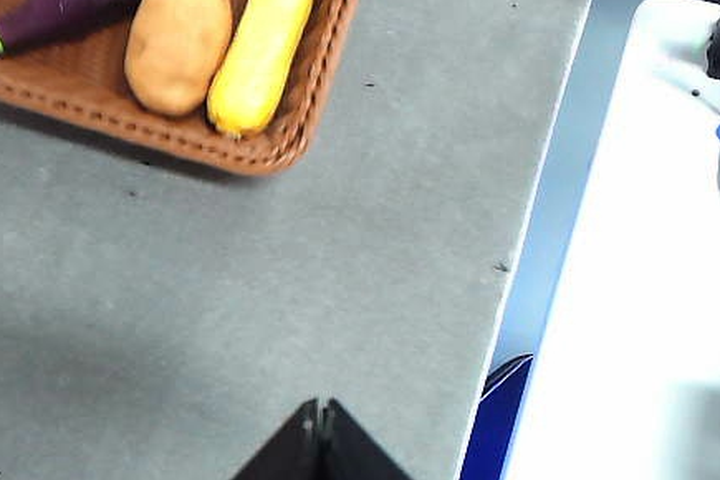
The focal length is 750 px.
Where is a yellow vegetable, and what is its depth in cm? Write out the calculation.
Pixel: (250, 80)
Edge pixels: (239, 24), (296, 47)
Span in pixels = √((296 - 239)² + (47 - 24)²) = 61 px
Physical span ≈ 3.9 cm
Distance from the camera = focal length × physical span / span in pixels = 750 × 3.9 / 61 = 48.0 cm
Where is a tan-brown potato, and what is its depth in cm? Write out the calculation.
Pixel: (184, 22)
Edge pixels: (136, 18), (223, 55)
Span in pixels = √((223 - 136)² + (55 - 18)²) = 95 px
Physical span ≈ 5.8 cm
Distance from the camera = focal length × physical span / span in pixels = 750 × 5.8 / 95 = 45.8 cm
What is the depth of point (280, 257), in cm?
48.8
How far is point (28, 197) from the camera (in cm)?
50.9
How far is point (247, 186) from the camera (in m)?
0.51
